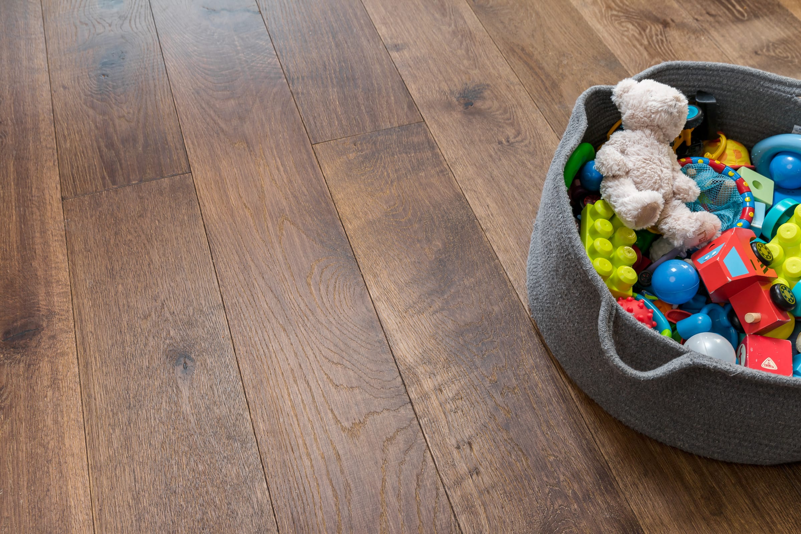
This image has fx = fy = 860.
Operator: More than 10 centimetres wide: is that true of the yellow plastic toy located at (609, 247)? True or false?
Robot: False.
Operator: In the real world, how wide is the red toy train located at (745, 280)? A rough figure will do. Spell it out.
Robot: Nine centimetres.
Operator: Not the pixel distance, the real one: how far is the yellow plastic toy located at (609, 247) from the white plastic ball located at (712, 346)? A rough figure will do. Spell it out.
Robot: Eighteen centimetres.
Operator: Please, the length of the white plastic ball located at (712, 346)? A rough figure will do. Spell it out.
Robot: Six centimetres.
